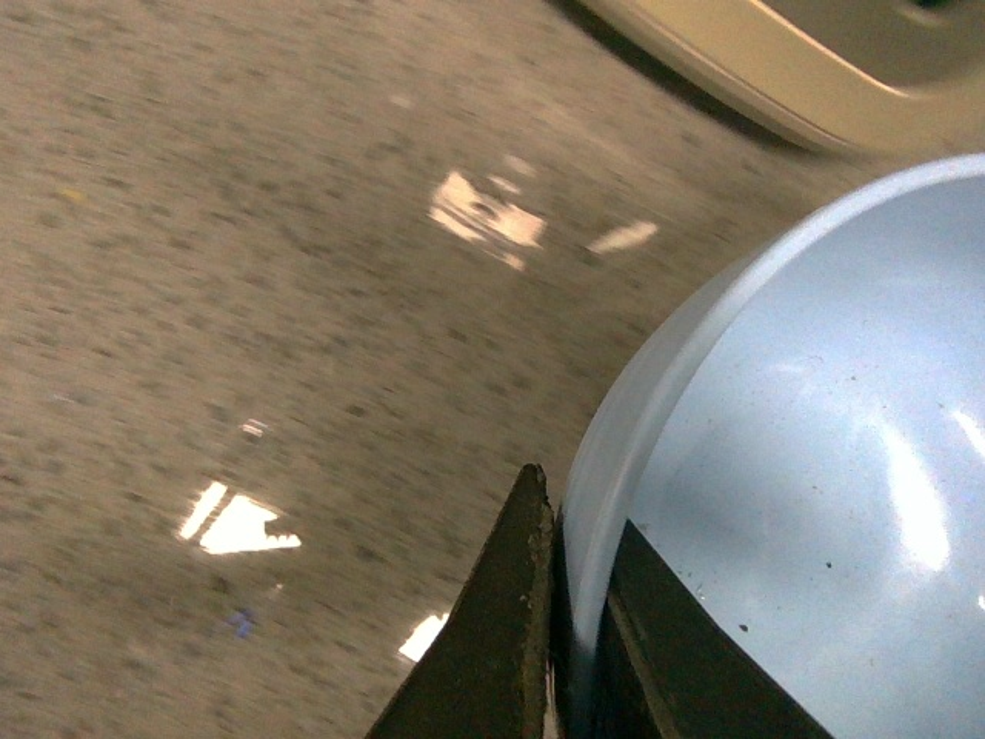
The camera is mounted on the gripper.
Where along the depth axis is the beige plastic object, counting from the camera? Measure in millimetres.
~118 millimeters

